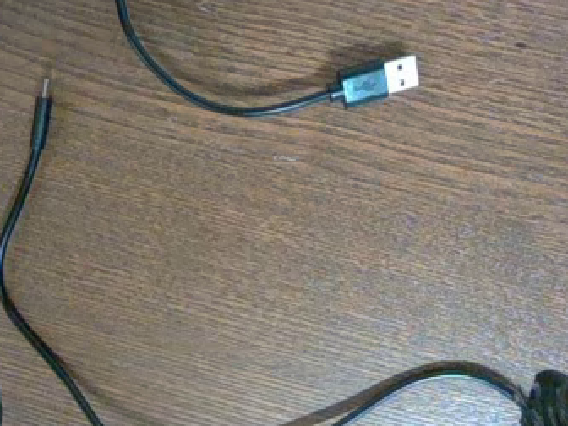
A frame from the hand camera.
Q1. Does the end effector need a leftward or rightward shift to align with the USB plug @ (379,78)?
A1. Right

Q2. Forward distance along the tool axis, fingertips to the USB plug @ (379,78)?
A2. Approx. 134mm

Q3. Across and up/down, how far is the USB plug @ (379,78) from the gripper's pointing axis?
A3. Right 41mm; up 25mm

